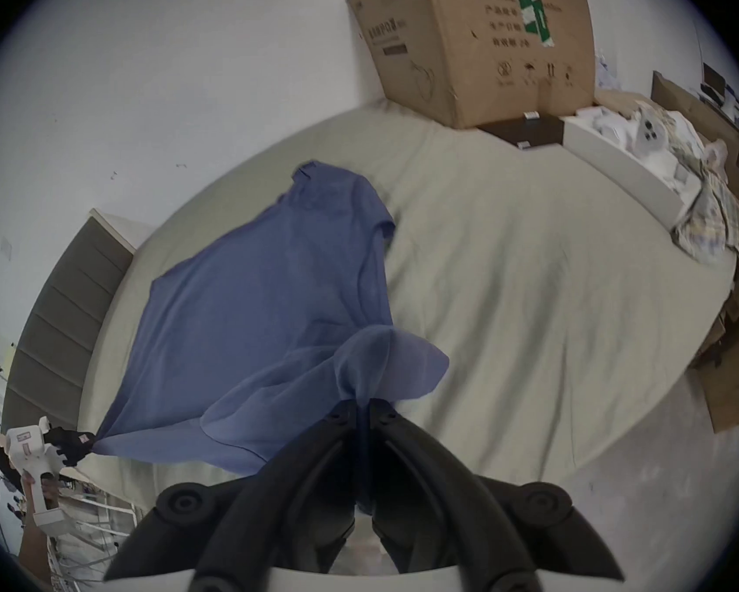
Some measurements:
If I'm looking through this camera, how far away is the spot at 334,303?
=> approximately 265 millimetres
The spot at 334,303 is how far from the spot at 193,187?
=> approximately 1123 millimetres
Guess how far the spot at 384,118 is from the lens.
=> approximately 633 millimetres
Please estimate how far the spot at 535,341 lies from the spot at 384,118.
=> approximately 736 millimetres
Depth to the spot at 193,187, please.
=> approximately 894 millimetres
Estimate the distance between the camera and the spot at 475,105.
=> approximately 422 millimetres
